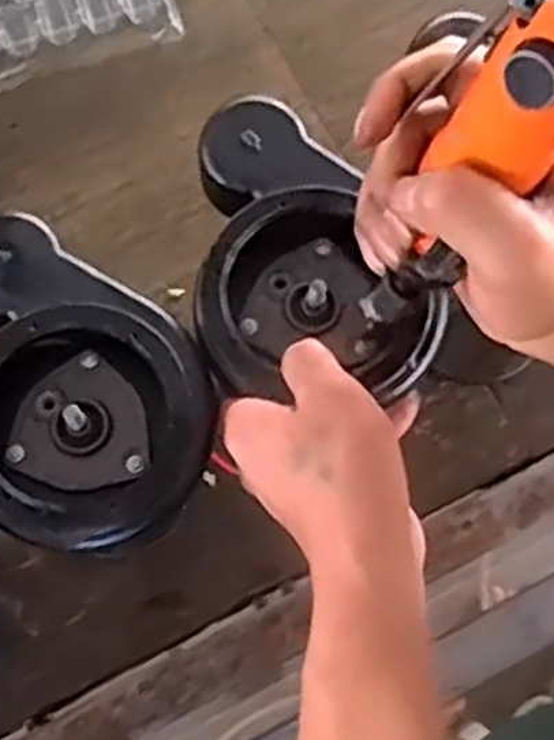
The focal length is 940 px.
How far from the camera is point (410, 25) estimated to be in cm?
71.7

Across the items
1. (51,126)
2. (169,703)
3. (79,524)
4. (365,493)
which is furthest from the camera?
(51,126)

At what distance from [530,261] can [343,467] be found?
11.3 cm

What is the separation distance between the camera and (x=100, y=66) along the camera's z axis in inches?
27.50

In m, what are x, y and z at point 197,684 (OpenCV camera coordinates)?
(-0.050, 0.196, 0.572)

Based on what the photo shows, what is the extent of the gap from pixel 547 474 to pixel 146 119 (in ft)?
1.26

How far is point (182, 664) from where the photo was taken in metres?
0.57

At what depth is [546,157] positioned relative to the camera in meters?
0.32

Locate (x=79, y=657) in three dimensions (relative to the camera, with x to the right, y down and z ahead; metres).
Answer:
(-0.125, 0.183, 0.582)

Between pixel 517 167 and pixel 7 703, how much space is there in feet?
1.50

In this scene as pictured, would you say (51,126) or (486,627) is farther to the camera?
(51,126)

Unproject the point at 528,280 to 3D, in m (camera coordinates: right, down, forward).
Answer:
(0.083, -0.029, 0.316)

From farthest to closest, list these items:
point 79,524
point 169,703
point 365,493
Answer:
point 169,703 > point 79,524 > point 365,493

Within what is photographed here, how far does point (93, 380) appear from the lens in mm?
456

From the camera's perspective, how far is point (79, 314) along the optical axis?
0.44m

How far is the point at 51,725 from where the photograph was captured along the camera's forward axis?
1.851 ft

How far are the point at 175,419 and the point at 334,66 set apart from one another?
1.269 ft

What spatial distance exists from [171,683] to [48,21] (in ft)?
1.56

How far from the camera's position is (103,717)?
22.37 inches

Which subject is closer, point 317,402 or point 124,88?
point 317,402

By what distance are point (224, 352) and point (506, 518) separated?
0.851ft

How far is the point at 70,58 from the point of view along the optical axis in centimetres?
69.4

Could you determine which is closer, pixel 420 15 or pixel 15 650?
pixel 15 650
